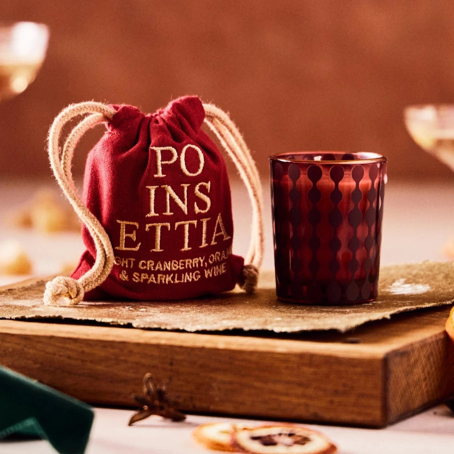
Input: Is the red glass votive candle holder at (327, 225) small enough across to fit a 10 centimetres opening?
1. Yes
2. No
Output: 1. Yes
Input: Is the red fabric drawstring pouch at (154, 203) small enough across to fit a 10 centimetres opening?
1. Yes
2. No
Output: 1. Yes
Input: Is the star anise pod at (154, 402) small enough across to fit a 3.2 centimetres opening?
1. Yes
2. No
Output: 1. Yes
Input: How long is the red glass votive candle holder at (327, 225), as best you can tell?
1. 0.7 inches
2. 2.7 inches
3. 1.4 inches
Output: 2. 2.7 inches
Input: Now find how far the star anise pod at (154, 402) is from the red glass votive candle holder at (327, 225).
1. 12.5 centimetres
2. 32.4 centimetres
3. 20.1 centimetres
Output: 1. 12.5 centimetres
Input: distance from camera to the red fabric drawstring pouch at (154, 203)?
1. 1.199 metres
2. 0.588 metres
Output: 2. 0.588 metres
